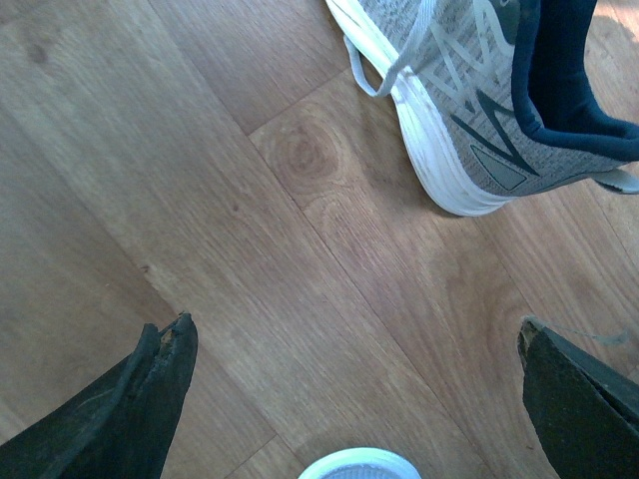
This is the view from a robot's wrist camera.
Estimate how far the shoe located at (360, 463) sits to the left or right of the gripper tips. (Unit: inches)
0.7 right

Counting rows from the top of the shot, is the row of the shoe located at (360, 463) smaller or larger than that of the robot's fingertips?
larger

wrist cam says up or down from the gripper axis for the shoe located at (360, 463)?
down

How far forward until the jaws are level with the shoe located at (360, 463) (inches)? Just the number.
3.0

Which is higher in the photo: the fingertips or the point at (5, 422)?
the fingertips

